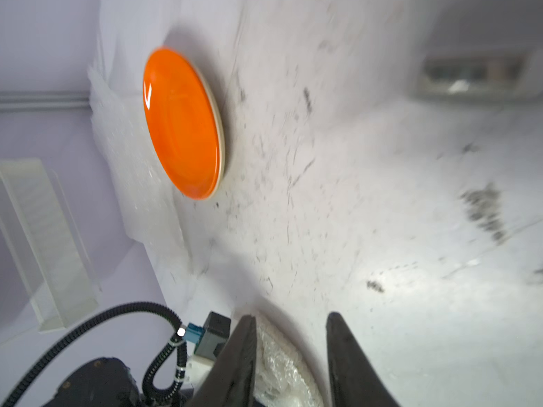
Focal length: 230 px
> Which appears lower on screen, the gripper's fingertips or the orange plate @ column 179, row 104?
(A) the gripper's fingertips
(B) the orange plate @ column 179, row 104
A
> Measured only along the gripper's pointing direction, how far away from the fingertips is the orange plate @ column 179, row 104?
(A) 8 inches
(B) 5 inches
A
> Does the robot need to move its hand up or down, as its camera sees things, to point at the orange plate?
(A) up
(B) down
A
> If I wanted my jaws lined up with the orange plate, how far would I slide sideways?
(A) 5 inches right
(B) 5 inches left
B
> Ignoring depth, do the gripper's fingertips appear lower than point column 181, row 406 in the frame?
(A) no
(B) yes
A
